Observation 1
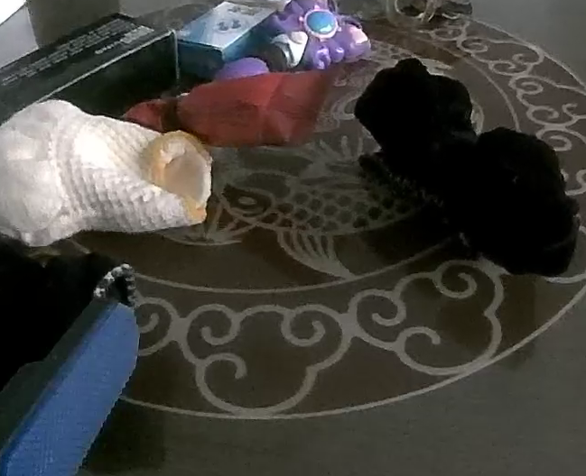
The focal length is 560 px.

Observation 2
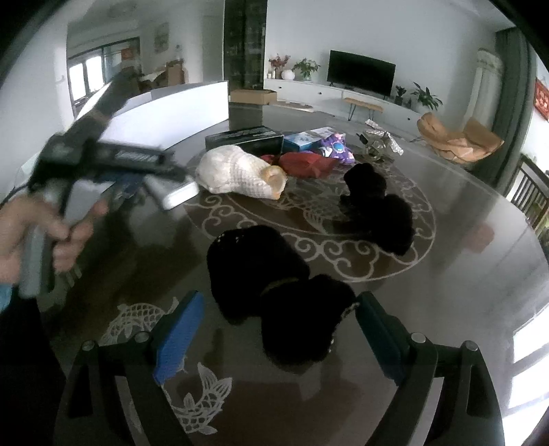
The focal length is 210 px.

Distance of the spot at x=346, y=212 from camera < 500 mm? Yes
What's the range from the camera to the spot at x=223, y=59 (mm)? 2491 mm
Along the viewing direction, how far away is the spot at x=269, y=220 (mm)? 194 mm
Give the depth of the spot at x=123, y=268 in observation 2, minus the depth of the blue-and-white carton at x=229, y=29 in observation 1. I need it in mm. -137 mm
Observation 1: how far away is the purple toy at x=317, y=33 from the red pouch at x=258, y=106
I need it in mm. 69 mm
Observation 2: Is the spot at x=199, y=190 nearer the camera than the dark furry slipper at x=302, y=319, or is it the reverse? The dark furry slipper at x=302, y=319
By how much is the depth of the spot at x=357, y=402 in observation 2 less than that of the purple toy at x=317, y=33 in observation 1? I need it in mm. 185 mm
